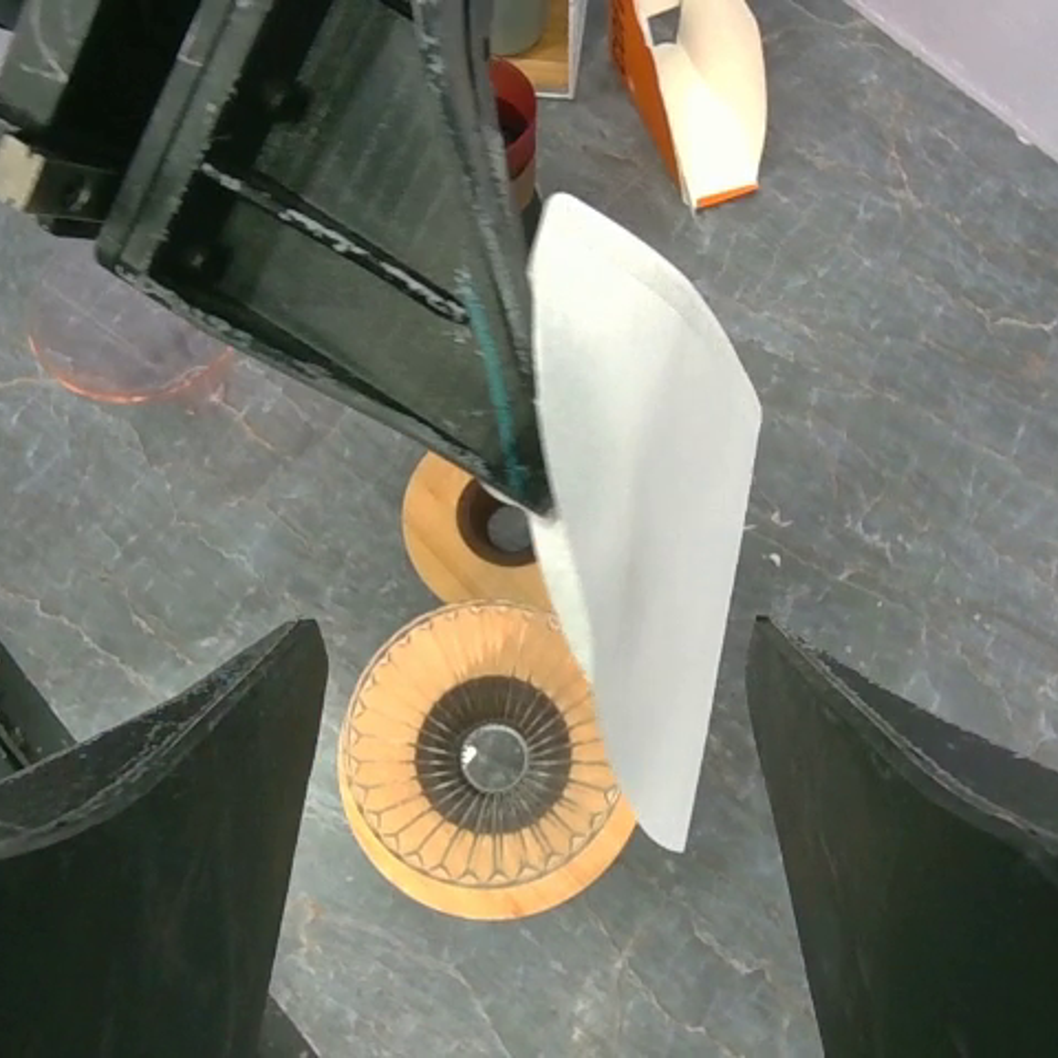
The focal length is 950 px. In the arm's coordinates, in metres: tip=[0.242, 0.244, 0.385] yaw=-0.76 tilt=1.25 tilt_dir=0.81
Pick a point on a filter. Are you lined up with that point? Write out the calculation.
Filter: pixel (642, 505)
Spot straight below the gripper: (535, 792)
Offset right in the image ≈ 0.020 m
Offset up in the image ≈ 0.031 m
Image right, in the arm's axes = (cos(yaw), sin(yaw)) = (cos(-0.76), sin(-0.76)) = (0.725, -0.689)
Image up, in the arm's axes = (-sin(yaw), cos(yaw)) = (0.689, 0.725)
Move = offset right · image right + offset up · image up = 0.020 · (0.725, -0.689) + 0.031 · (0.689, 0.725) = (0.036, 0.009) m
Target = tip + move = (0.242, 0.244) + (0.036, 0.009) = (0.278, 0.253) m
Length of the move = √(0.036² + 0.009²) = 0.037 m
Lined up (within 0.02 m)? 0.037 ≥ 0.02, so no
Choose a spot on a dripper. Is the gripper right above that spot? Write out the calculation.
Dripper: pixel (492, 757)
Spot straight below the gripper: (535, 792)
Offset right in the image ≈ -0.017 m
Offset up in the image ≈ 0.015 m
Image right, in the arm's axes = (cos(yaw), sin(yaw)) = (cos(-0.76), sin(-0.76)) = (0.725, -0.689)
Image up, in the arm's axes = (-sin(yaw), cos(yaw)) = (0.689, 0.725)
Move = offset right · image right + offset up · image up = -0.017 · (0.725, -0.689) + 0.015 · (0.689, 0.725) = (-0.002, 0.023) m
Target = tip + move = (0.242, 0.244) + (-0.002, 0.023) = (0.240, 0.267) m
Length of the move = √((-0.002)² + 0.023²) = 0.023 m
Lined up (within 0.02 m)? 0.023 ≥ 0.02, so no
